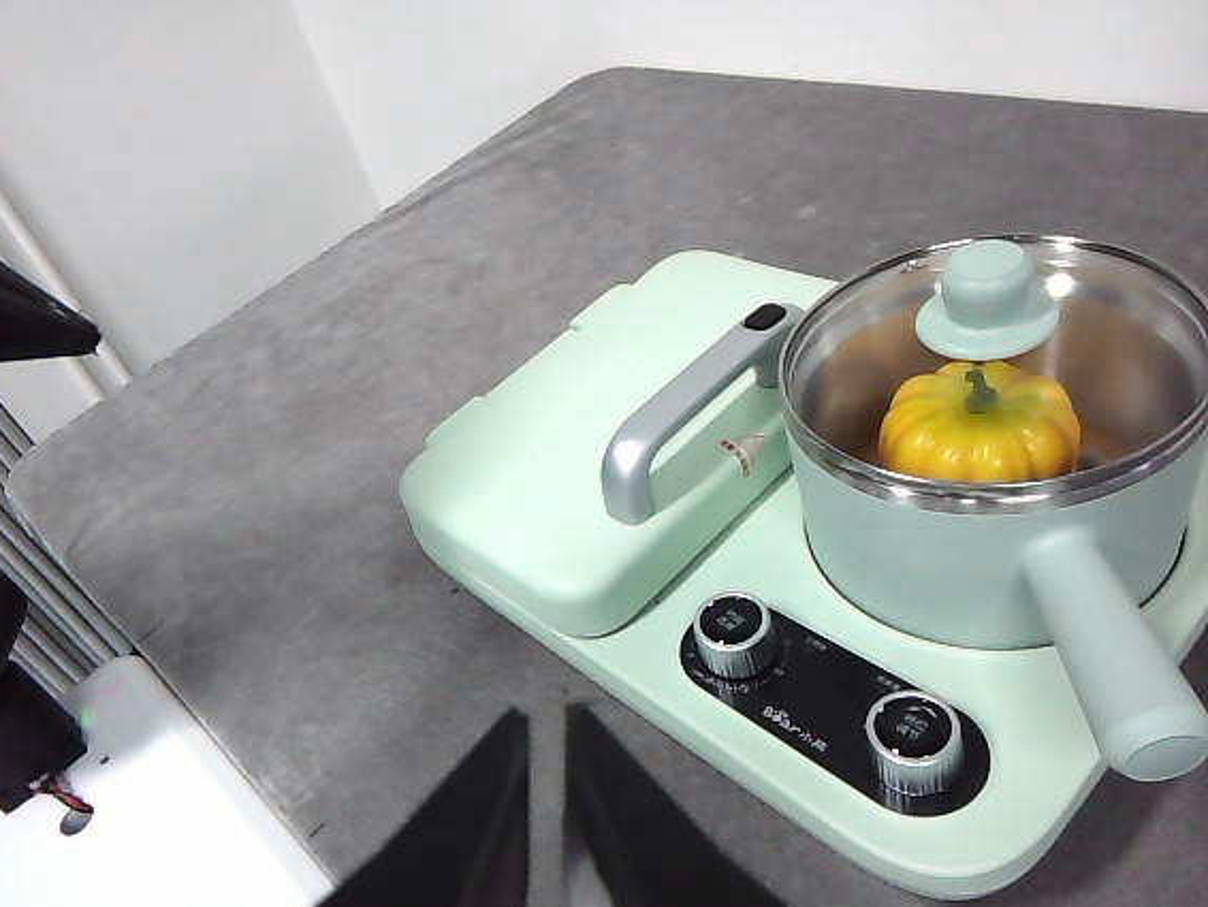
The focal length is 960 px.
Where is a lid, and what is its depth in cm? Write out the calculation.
Location: (963, 321)
Edge pixels: (988, 239), (1003, 509)
Size in pixels = √((1003 - 988)² + (509 - 239)²) = 270 px
Real size ≈ 10.1 cm
Depth = focal length · real size / size in pixels = 960 · 10.1 / 270 = 35.9 cm
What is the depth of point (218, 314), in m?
1.60
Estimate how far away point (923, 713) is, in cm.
35.7
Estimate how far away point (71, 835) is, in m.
0.53
